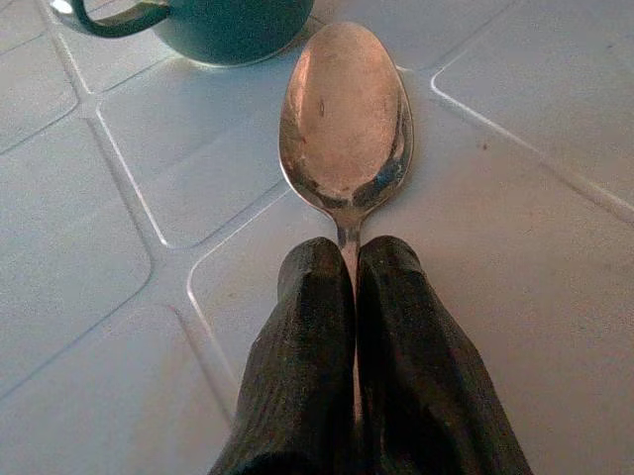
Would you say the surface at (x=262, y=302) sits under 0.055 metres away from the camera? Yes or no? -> no
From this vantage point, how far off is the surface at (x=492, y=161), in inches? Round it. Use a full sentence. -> From where the picture was taken, the surface at (x=492, y=161) is about 5 inches away.
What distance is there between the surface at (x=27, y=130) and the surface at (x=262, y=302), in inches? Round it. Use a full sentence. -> In the real scene, the surface at (x=27, y=130) and the surface at (x=262, y=302) are separated by 6 inches, point to point.
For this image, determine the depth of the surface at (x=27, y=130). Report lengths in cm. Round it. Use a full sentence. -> The camera sees the surface at (x=27, y=130) at a depth of 17 centimetres.
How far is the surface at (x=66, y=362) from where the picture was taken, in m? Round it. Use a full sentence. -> In camera coordinates, the surface at (x=66, y=362) has a depth of 0.11 metres.
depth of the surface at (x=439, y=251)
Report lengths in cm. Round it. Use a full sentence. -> In this image, the depth of the surface at (x=439, y=251) is roughly 11 centimetres.
